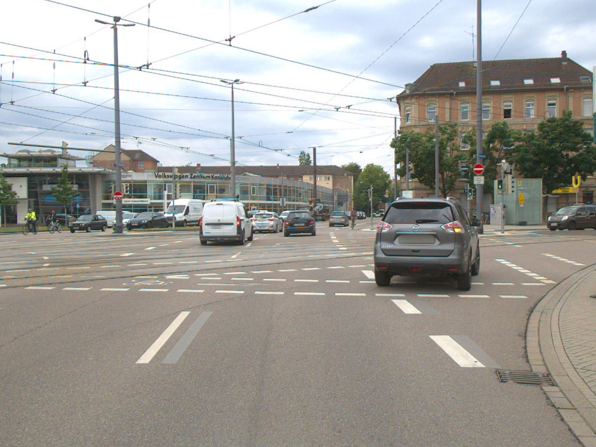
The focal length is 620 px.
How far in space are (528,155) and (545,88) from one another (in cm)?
1219

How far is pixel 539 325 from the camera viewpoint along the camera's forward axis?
829 cm

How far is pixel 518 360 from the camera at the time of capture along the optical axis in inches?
251

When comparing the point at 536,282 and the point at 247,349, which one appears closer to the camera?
the point at 247,349

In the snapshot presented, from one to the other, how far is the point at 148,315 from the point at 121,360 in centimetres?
249

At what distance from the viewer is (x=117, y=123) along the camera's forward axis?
42483 millimetres

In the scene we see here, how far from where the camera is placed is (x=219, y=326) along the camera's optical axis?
799 cm

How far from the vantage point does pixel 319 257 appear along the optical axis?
59.1 feet

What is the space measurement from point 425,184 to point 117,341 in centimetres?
6778

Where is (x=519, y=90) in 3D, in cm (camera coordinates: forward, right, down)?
(7541, 2709, -1552)

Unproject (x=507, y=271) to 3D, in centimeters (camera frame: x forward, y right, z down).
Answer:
(1502, 511, 110)

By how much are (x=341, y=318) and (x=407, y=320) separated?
3.01ft

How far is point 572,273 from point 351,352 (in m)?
10.0

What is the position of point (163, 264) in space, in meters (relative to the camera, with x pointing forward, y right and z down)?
(16.11, -3.46, 1.00)

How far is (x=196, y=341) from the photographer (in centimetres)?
707

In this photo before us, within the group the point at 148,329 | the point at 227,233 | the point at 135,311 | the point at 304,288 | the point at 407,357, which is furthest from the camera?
the point at 227,233

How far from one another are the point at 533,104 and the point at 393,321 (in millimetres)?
73896

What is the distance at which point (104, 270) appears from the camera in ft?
47.6

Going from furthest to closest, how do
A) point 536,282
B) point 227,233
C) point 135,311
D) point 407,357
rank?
point 227,233
point 536,282
point 135,311
point 407,357

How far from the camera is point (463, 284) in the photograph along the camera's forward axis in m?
11.3

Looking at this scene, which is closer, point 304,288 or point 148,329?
point 148,329

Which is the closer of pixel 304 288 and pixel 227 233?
pixel 304 288

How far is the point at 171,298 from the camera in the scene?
10.2 meters
